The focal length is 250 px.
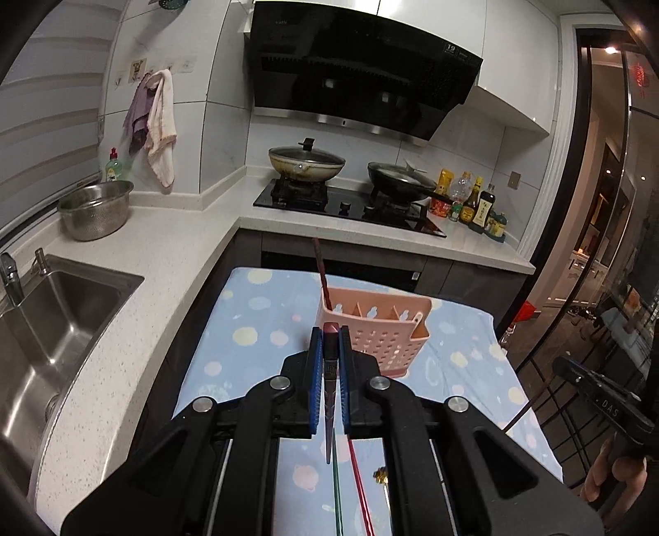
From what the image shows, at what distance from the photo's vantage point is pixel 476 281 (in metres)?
0.970

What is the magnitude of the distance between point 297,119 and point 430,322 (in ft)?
3.615

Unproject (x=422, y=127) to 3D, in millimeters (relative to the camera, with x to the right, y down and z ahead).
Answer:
(454, -688, 1052)

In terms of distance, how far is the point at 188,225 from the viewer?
63.5 centimetres

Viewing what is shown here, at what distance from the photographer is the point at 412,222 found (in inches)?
39.68

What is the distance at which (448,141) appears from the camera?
1186 mm

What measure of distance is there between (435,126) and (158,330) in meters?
1.320

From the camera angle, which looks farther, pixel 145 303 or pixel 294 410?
pixel 145 303

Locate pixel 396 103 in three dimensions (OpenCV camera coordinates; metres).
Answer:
(0.301, -0.750, 0.955)

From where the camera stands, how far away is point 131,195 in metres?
0.669

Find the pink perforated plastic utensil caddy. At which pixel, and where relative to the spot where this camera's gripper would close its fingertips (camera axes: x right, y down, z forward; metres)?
(373, 330), offset (0.061, 0.054, 0.217)

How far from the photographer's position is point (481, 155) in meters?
1.223

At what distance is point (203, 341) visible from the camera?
40.2 cm

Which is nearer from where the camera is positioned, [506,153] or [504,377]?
[504,377]

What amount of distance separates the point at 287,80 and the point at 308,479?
4.166ft

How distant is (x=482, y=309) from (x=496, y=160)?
0.940 m

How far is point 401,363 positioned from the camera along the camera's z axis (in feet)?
1.335

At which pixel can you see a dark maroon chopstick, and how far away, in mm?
[330, 396], 117 mm

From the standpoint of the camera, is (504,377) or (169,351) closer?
(169,351)
